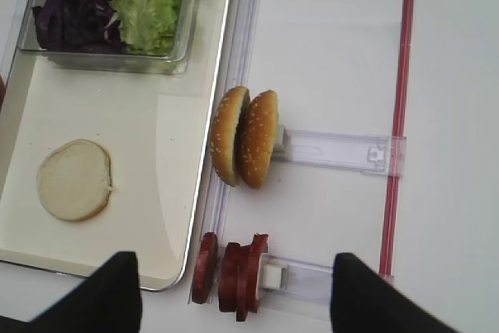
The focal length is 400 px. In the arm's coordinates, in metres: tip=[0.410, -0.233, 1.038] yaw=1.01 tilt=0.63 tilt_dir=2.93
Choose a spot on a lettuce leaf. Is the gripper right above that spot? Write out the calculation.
Lettuce leaf: at (147, 10)
Where the gripper would land: (305, 265)
Offset right in the image ≈ -0.158 m
Offset up in the image ≈ 0.269 m
Image right, in the arm's axes = (cos(yaw), sin(yaw)) = (cos(1.01), sin(1.01)) = (0.532, 0.847)
Image up, in the arm's axes = (-sin(yaw), cos(yaw)) = (-0.847, 0.532)
Move = offset right × image right + offset up × image up = -0.158 × (0.532, 0.847) + 0.269 × (-0.847, 0.532) = (-0.312, 0.009) m
Goal = tip + move = (0.410, -0.233) + (-0.312, 0.009) = (0.098, -0.224) m
Length of the move = √((-0.312)² + 0.009²) = 0.312 m
Lined up (within 0.02 m)? 0.312 ≥ 0.02, so no
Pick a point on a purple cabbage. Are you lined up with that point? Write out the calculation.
Purple cabbage: at (73, 22)
Where the gripper would land: (305, 265)
Offset right in the image ≈ -0.250 m
Offset up in the image ≈ 0.268 m
Image right, in the arm's axes = (cos(yaw), sin(yaw)) = (cos(1.01), sin(1.01)) = (0.532, 0.847)
Image up, in the arm's axes = (-sin(yaw), cos(yaw)) = (-0.847, 0.532)
Move = offset right × image right + offset up × image up = -0.250 × (0.532, 0.847) + 0.268 × (-0.847, 0.532) = (-0.360, -0.069) m
Goal = tip + move = (0.410, -0.233) + (-0.360, -0.069) = (0.050, -0.302) m
Length of the move = √((-0.360)² + (-0.069)²) = 0.367 m
Lined up (within 0.02 m)? 0.367 ≥ 0.02, so no
